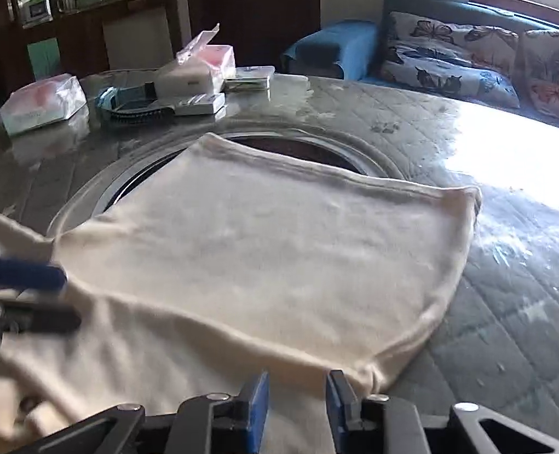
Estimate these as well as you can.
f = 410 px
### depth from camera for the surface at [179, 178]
approximately 15.0 inches

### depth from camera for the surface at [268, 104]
approximately 20.8 inches

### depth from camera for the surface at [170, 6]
approximately 91.4 inches

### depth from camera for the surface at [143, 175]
approximately 15.8 inches

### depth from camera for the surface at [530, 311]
approximately 9.0 inches

